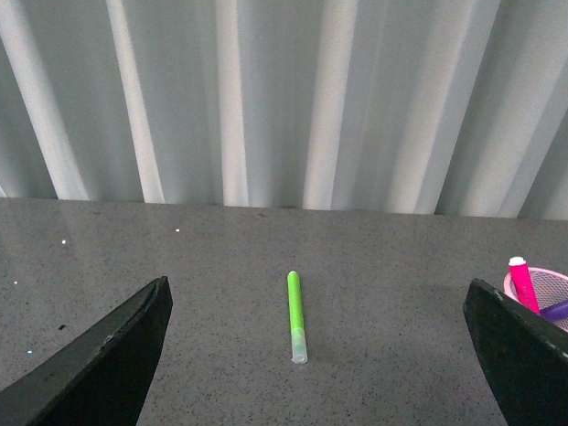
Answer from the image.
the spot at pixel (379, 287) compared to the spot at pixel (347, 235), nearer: The spot at pixel (379, 287)
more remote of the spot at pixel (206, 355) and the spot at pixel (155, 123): The spot at pixel (155, 123)
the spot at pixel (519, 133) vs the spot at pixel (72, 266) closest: The spot at pixel (72, 266)
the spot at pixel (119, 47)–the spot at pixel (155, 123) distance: 0.119 metres
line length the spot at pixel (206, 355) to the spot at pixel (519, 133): 0.579 metres
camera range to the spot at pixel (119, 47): 0.506 metres
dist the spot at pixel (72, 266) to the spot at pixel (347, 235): 0.417 metres
